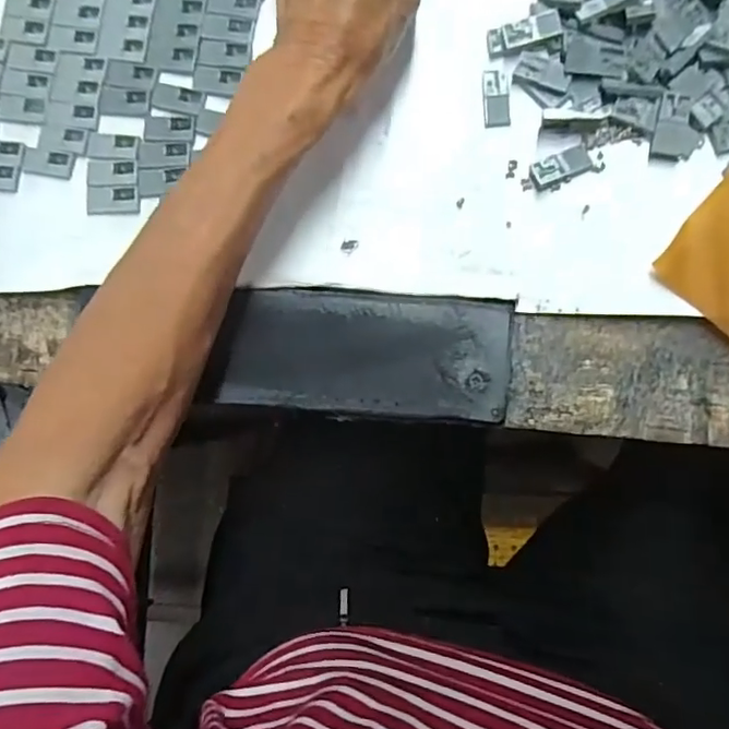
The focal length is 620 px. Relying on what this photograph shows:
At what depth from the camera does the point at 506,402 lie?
30.4 centimetres

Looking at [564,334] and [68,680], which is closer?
[68,680]

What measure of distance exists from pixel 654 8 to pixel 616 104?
47 millimetres

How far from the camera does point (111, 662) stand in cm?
19.1

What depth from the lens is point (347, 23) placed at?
0.860 feet

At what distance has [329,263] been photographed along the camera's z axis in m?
0.312

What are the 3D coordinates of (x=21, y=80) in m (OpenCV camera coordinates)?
(-0.186, -0.154, 0.338)

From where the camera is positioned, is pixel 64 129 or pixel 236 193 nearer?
pixel 236 193

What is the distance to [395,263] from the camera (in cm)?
31.2

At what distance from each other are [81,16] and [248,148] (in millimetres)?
166

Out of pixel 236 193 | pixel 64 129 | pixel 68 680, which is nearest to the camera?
pixel 68 680

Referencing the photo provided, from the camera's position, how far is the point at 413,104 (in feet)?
1.058

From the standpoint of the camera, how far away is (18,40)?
338mm

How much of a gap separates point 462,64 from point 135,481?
0.842 feet

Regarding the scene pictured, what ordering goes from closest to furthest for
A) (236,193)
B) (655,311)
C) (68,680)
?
(68,680) < (236,193) < (655,311)

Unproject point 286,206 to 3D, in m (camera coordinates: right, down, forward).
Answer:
(-0.041, -0.082, 0.323)

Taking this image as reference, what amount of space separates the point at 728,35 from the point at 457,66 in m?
0.128

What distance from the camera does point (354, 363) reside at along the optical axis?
0.990 ft

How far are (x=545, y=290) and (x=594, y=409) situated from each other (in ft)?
0.205

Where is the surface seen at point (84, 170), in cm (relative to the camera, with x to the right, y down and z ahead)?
(-14.9, -10.3, 33.1)

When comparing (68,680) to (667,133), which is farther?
(667,133)

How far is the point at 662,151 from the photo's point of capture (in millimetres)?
300

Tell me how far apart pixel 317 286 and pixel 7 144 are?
0.191 m
